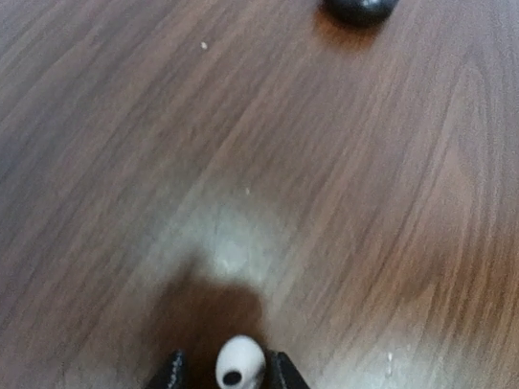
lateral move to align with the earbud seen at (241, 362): 0.004 m right
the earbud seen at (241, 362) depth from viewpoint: 0.087 m
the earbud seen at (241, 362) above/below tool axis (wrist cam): 0.007 m up
